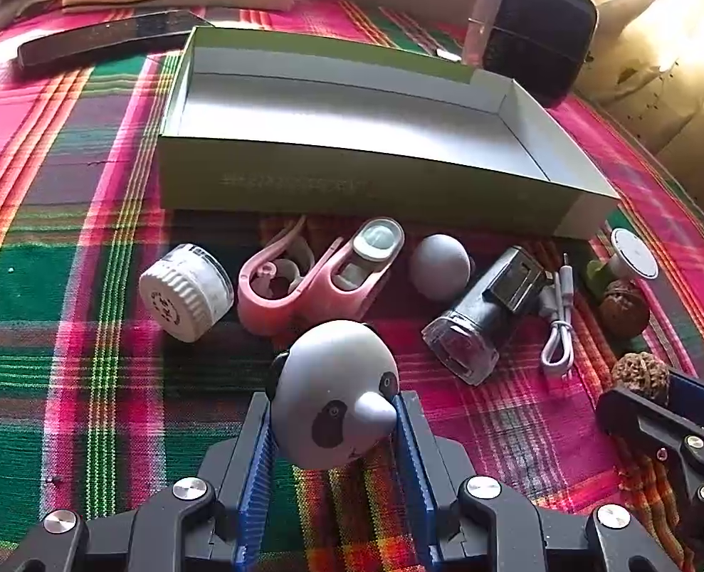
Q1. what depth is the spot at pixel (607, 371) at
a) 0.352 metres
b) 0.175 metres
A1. b)

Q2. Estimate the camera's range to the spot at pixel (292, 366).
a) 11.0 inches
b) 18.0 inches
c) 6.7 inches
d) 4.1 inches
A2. d)

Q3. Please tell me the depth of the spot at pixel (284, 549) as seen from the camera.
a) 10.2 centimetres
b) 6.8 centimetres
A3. a)

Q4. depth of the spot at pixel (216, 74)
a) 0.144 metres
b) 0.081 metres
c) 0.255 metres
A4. c)

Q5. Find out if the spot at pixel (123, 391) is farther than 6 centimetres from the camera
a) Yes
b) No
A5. a)

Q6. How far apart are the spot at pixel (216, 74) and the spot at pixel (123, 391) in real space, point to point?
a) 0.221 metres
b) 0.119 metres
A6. a)

